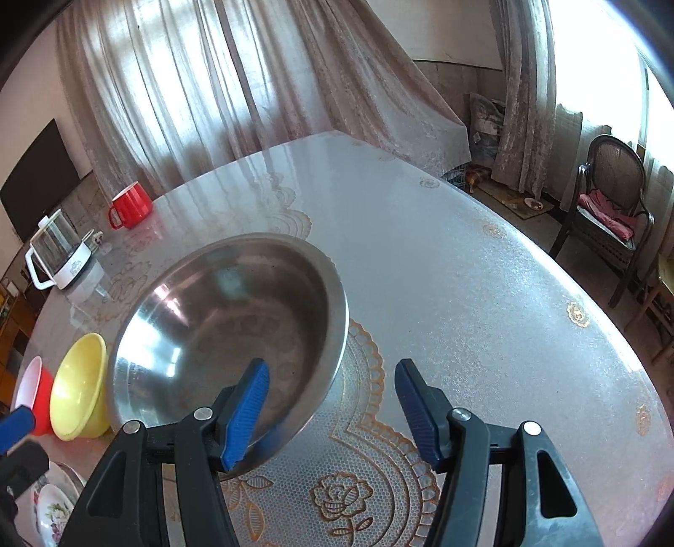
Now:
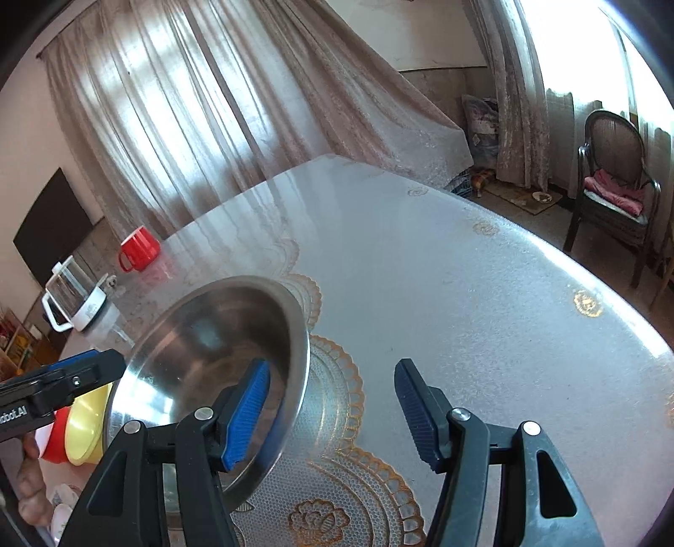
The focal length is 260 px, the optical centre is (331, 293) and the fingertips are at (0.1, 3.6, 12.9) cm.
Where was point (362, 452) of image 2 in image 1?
[383, 426]
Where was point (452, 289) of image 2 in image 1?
[463, 282]
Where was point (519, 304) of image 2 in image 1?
[521, 305]
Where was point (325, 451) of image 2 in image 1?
[348, 425]
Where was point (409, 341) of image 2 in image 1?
[424, 324]
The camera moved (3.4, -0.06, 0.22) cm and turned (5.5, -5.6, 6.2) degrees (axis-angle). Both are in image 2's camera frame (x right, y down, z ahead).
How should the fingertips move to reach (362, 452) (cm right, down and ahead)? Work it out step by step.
Match in image 1: (383, 426)
Lens distortion: noticeable, but triangulation still works here
Corrected for the turn = (383, 426) rotated by (-5.5, 5.6, -6.2) degrees = (431, 455)
Disparity in x = 431 - 362 = 69 px
Pixels from centre = 431 - 331 = 100 px
Depth = (focal length × move right - pixels from centre × move ahead) / disparity = (260 × 3.4 - 100 × 0.22) / 69 = (884 - 22) / 69 = 862 / 69 = 12.5 cm
Right of the camera ≈ 1.8 cm
Down from the camera ≈ 8.9 cm
Offset = (right, down, depth) - fingertips = (1.8, 8.9, 12.5) - (0.1, 3.6, 12.9) = (1.7, 5.3, -0.4) cm
Would the fingertips close on that exact spot? no
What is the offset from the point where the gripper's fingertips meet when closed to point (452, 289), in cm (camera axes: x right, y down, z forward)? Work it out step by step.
Match in image 1: (463, 282)
Lens distortion: too large to triangulate
Depth ≈ 17.4 cm
Right of the camera ≈ 8.8 cm
Down from the camera ≈ -0.3 cm
Offset = (right, down, depth) - fingertips = (8.8, -0.3, 17.4) - (0.1, 3.6, 12.9) = (8.7, -3.9, 4.5) cm
Would the fingertips close on that exact spot? no
